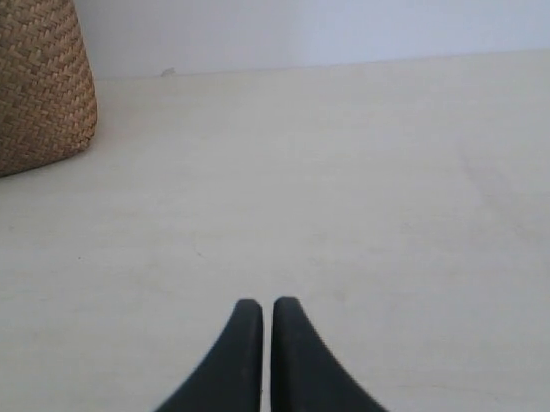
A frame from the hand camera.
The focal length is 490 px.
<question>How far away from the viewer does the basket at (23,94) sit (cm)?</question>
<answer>45.3cm</answer>
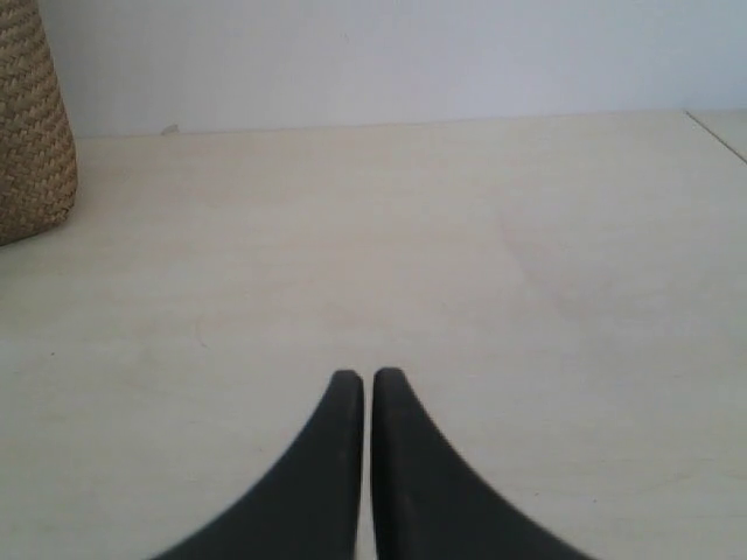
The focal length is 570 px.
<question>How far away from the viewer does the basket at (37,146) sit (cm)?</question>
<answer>45.9cm</answer>
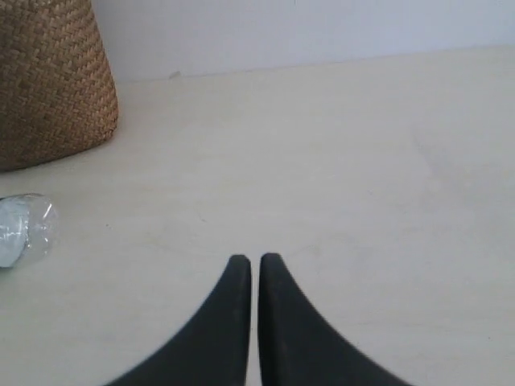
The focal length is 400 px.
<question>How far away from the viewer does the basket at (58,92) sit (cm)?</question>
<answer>45.3cm</answer>
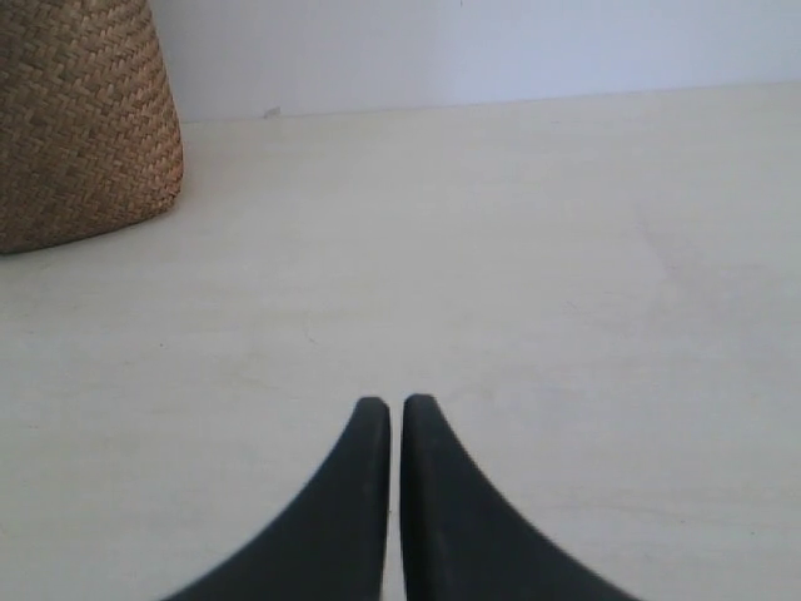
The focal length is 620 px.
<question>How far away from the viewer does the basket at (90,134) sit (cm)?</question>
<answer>45.1cm</answer>
